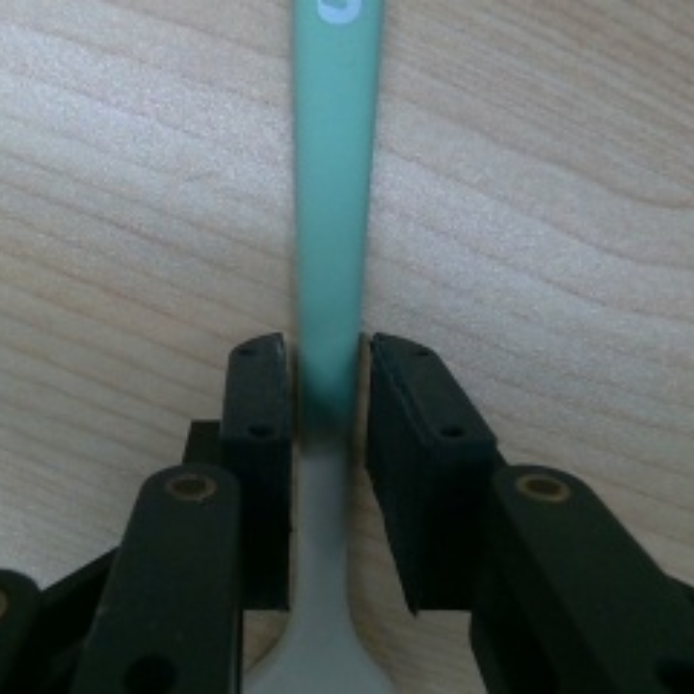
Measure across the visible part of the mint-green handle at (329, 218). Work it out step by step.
Real size ≈ 1.0 cm
Edges: (296, 218), (365, 218)
Apparent size = 365 - 296 = 69 px
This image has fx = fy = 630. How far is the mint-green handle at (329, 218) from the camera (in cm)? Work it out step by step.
Depth = focal length * real size / apparent size = 630 * 1.0 / 69 = 9.1 cm
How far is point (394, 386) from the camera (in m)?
0.082
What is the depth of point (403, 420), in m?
0.078
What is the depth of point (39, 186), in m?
0.110
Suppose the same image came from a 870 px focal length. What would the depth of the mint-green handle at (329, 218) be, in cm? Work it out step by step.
Depth = focal length * real size / apparent size = 870 * 1.0 / 69 = 12.6 cm
